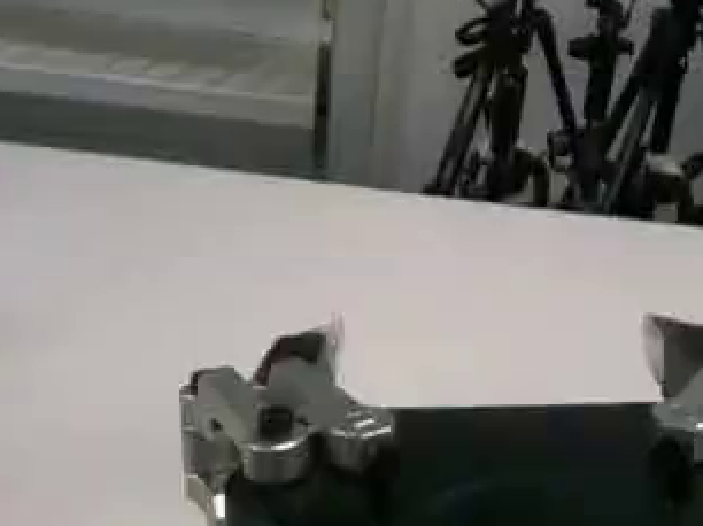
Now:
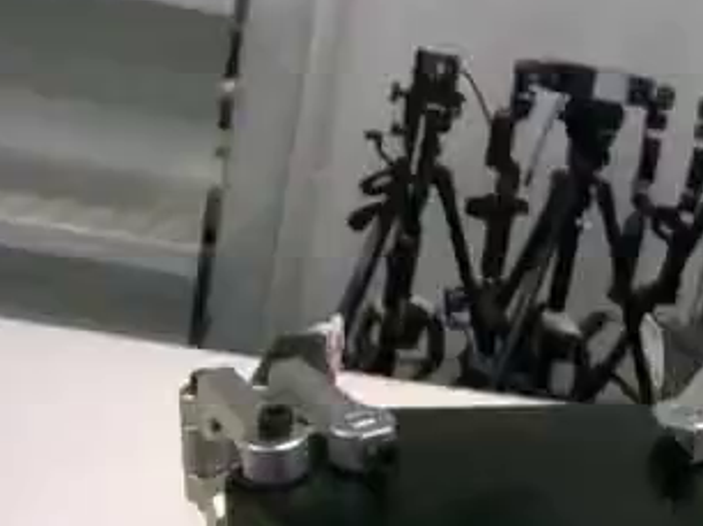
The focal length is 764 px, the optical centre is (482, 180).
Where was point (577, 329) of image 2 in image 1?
[680, 170]
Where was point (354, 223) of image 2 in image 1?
[457, 70]
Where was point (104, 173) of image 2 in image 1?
[208, 35]
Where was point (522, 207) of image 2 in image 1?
[625, 47]
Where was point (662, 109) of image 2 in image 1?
out of view
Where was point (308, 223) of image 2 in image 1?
[404, 77]
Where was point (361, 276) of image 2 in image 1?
[466, 123]
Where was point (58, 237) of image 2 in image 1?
[180, 95]
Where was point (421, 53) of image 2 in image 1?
out of view
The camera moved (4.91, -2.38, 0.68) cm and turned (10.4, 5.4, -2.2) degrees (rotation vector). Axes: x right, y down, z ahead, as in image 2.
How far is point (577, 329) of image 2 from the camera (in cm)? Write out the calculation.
In image 1: (680, 170)
Lens distortion: small
Without the rotation = (680, 170) rotated by (-10.4, -5.4, 2.2) degrees = (605, 315)
Parallax in x = 605 - 577 = 28 px
Pixels from centre = 605 - 482 = 123 px
Depth = (focal length · move right - pixels from centre · move ahead) / parallax = (764 · 4.91 - 123 · 0.68) / 28 = (3751.24 - 83.64) / 28 = 3667.6 / 28 = 131.0 cm
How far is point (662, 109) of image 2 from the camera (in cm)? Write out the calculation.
In image 1: out of view, so can't triangulate
Estimated depth ≈ 130.8 cm
